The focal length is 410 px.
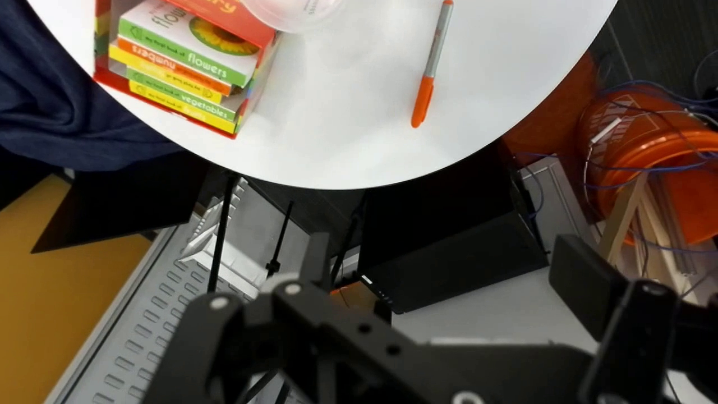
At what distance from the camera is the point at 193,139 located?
0.524m

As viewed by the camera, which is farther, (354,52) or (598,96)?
(598,96)

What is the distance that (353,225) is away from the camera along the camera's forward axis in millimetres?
1466

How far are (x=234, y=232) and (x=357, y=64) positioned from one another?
96.1 cm

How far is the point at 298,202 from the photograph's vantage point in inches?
57.97

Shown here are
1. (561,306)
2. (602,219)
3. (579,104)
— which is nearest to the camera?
(561,306)

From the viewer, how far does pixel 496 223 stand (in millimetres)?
955

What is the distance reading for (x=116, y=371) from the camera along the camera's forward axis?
44.40 inches

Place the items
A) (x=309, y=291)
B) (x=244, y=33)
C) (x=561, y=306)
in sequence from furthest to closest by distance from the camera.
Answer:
(x=561, y=306) → (x=244, y=33) → (x=309, y=291)

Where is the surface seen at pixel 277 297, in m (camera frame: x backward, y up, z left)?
(-0.112, -0.026, 0.023)

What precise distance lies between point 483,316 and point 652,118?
0.637 m

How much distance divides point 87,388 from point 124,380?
3.40 inches

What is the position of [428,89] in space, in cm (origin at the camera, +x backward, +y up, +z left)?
(-44.7, 12.3, -7.3)

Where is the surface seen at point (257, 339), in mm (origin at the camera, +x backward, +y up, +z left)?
(-112, -37, 28)

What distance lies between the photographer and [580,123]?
121.1 centimetres

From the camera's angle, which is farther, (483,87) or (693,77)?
(693,77)

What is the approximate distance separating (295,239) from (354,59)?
108.9cm

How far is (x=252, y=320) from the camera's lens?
110mm

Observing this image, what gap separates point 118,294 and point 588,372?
1448 millimetres

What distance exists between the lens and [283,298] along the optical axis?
4.36 inches

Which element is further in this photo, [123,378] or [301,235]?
[301,235]

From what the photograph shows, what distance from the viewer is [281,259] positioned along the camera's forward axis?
4.517 ft

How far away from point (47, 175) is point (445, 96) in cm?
135.5
